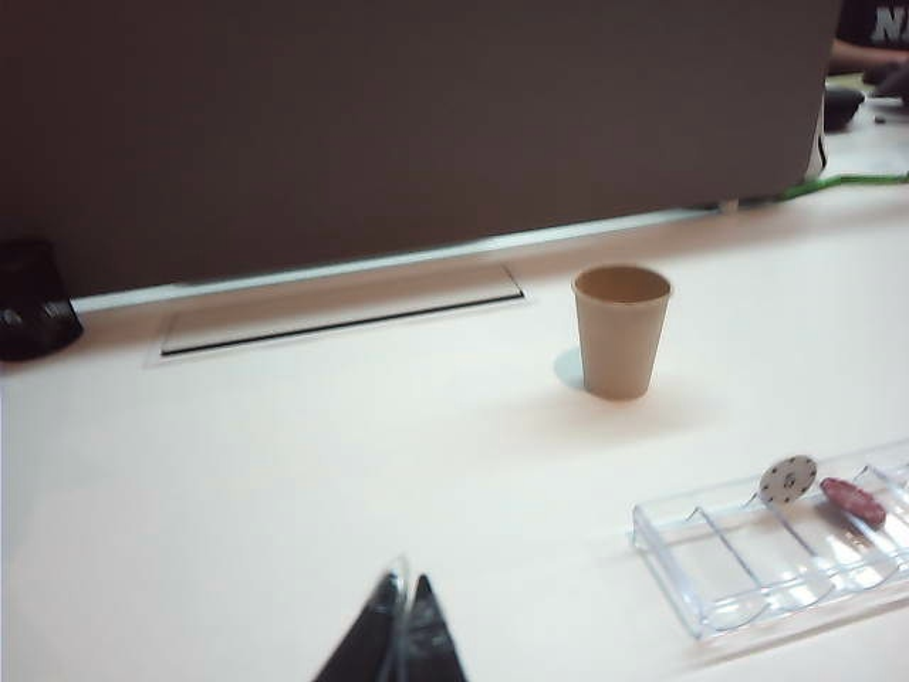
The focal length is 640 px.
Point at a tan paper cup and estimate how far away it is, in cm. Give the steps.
Position in the image: (632, 323)
Endpoints: (622, 266), (622, 398)
Size in the image = 398 - 266 = 132 px
True size ≈ 10.6 cm
Distance from the camera = focal length · true size / size in the image = 640 · 10.6 / 132 = 51.4 cm
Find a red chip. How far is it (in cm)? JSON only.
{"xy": [844, 493], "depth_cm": 39.3}
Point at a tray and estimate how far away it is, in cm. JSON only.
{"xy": [740, 561], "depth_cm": 37.7}
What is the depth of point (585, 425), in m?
0.496
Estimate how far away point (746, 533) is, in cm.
39.6
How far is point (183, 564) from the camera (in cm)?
40.6
